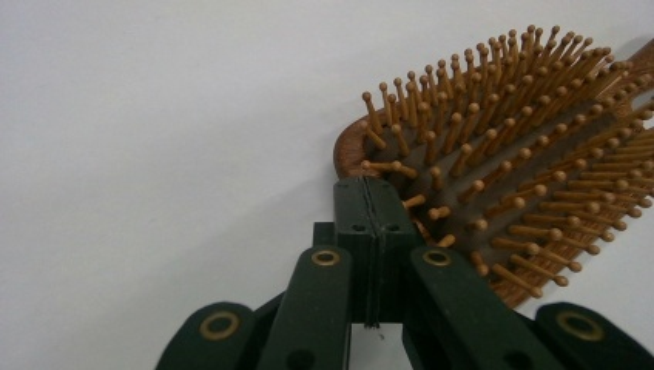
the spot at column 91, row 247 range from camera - 109 mm
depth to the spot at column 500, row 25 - 199 mm
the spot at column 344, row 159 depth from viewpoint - 113 mm
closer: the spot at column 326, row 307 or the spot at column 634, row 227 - the spot at column 326, row 307
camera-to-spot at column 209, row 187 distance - 125 mm
